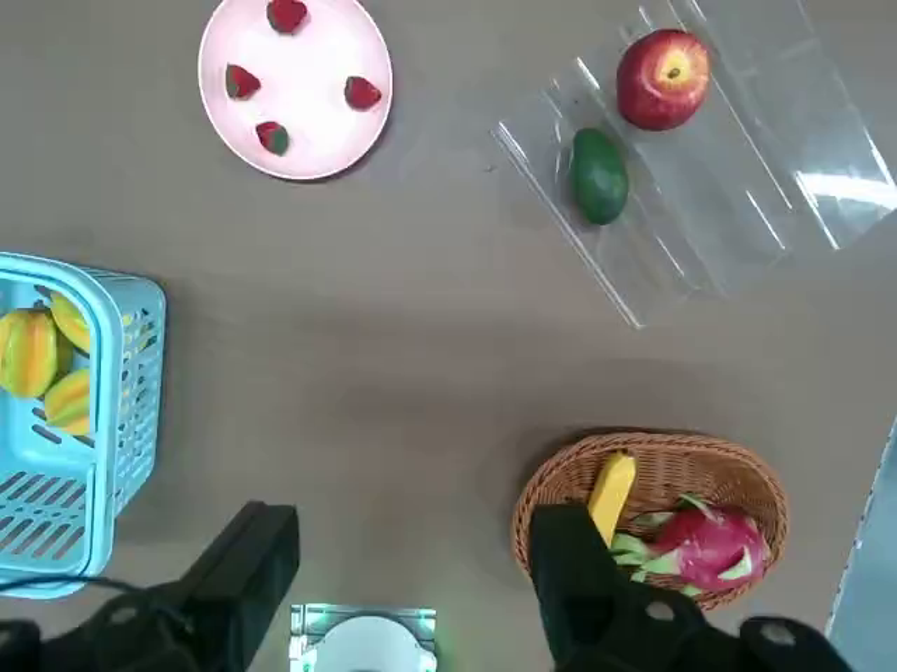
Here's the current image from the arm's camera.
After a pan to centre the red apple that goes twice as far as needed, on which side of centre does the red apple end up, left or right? left
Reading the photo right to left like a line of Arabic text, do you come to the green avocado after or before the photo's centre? before
